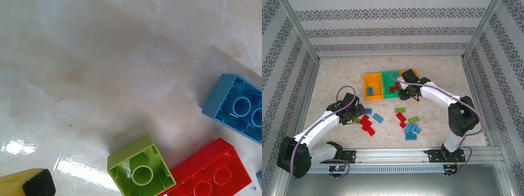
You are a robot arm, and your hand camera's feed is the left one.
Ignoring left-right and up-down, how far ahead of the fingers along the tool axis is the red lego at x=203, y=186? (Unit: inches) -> roughly 1.7 in
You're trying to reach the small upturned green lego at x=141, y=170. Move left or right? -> left
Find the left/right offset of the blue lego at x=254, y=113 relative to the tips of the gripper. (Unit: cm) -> 6.2 cm to the right
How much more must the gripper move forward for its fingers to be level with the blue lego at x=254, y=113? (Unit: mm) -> roughly 65 mm
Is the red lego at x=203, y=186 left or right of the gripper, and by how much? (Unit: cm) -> 2.7 cm to the right
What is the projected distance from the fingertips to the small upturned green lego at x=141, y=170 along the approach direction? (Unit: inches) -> roughly 1.6 in
